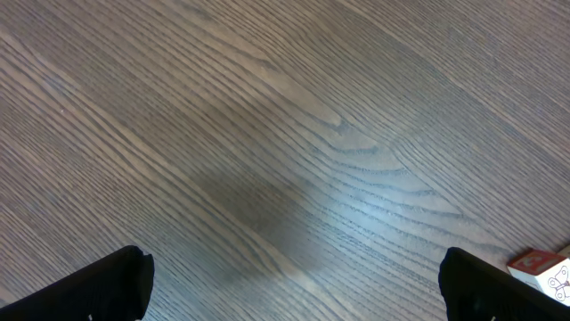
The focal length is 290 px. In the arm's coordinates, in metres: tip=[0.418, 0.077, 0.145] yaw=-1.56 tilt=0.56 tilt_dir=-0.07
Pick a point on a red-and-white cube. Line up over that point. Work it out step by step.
Red-and-white cube: pixel (539, 267)
Spot straight below the gripper: (275, 218)
Offset right in the image ~ 0.205 m
Offset up in the image ~ -0.035 m
Image right, in the arm's axes = (cos(yaw), sin(yaw)) = (cos(-1.56), sin(-1.56)) = (0.011, -1.000)
Image up, in the arm's axes = (-sin(yaw), cos(yaw)) = (1.000, 0.011)
Move = offset right * image right + offset up * image up = 0.205 * (0.011, -1.000) + (-0.035) * (1.000, 0.011) = (-0.033, -0.205) m
Goal = tip + move = (0.418, 0.077) + (-0.033, -0.205) = (0.385, -0.128) m
Length of the move = sqrt((-0.033)**2 + (-0.205)**2) = 0.208 m
Already lined up (within 0.02 m)? 0.208 >= 0.02, so no
